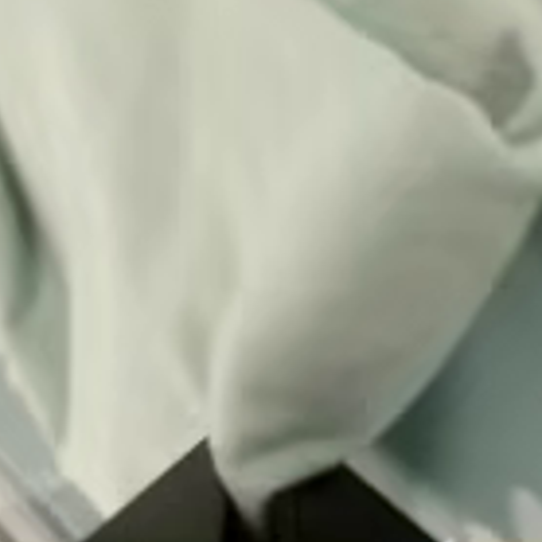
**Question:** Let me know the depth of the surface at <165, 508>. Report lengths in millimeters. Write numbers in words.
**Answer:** One hundred forty-three millimetres

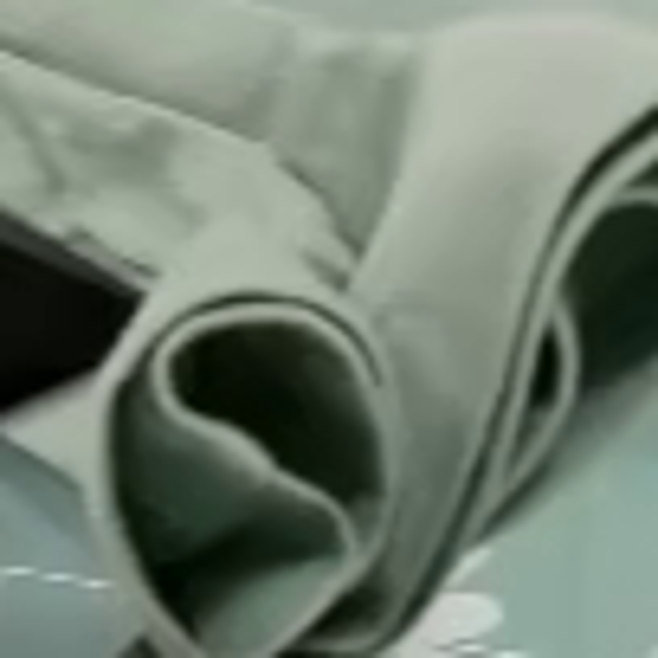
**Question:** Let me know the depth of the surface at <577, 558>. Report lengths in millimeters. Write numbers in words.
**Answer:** Four hundred thirteen millimetres

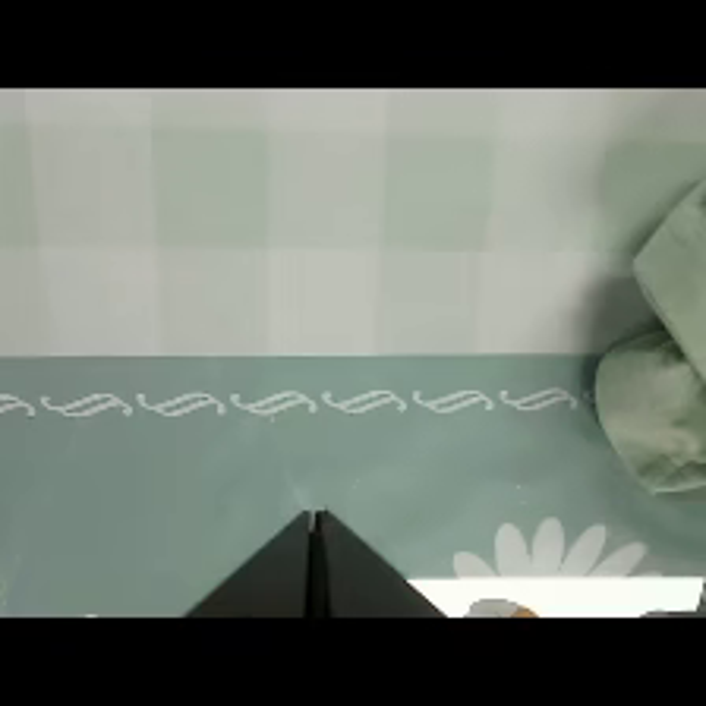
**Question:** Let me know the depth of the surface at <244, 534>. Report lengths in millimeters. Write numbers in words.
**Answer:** Three hundred eleven millimetres

